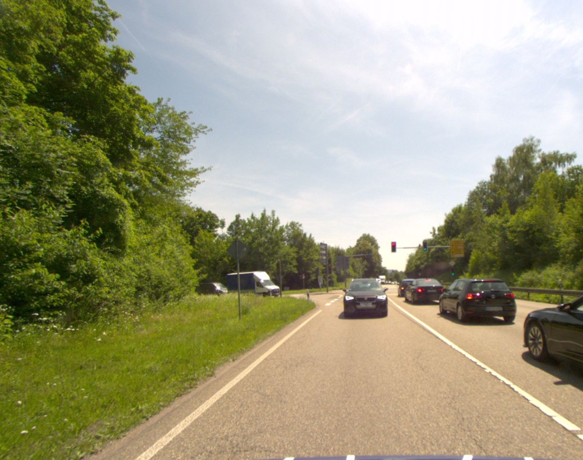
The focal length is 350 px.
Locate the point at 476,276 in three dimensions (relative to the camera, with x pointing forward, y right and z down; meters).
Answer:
(37.30, 21.82, 5.35)

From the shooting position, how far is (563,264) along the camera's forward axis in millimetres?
23046

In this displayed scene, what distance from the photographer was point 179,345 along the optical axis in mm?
9181

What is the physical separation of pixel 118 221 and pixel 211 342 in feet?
17.7

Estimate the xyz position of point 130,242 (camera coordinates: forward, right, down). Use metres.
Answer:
(13.13, -5.31, 0.55)

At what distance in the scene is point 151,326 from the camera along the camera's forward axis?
11.6 meters

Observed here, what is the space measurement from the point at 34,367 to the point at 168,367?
2.25m

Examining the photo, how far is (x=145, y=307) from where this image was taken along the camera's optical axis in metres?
13.2

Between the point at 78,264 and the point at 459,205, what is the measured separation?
6506cm

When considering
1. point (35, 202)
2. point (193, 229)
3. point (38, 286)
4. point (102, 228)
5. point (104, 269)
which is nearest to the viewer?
point (38, 286)

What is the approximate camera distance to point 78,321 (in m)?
9.24

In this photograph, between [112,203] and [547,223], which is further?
[547,223]

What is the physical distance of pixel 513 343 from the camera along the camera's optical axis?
7.35 metres

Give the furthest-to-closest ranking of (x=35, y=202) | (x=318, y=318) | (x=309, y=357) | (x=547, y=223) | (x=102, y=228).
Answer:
(x=547, y=223) > (x=318, y=318) > (x=102, y=228) > (x=35, y=202) > (x=309, y=357)

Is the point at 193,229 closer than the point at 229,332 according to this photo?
No

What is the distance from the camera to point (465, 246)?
50.1 m

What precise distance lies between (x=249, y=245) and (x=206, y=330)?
57.9 m

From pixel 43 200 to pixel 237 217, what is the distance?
244 ft

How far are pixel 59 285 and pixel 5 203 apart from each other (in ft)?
6.97

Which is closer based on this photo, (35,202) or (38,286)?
(38,286)

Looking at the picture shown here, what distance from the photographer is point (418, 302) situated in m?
18.1

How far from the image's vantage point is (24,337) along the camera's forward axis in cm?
737

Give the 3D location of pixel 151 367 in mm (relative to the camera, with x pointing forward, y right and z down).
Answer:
(7165, -2707, 2774)
